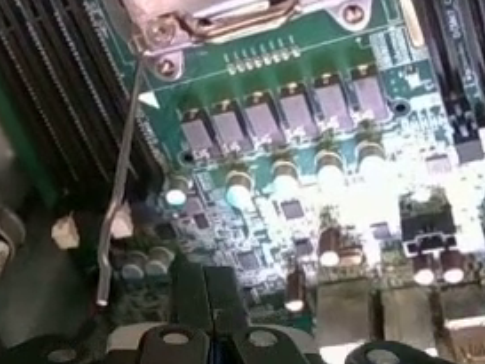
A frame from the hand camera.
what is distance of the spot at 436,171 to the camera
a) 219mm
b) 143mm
a
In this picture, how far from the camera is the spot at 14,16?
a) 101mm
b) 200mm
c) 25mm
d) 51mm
b
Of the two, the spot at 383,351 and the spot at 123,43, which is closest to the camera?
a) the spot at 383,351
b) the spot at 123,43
a
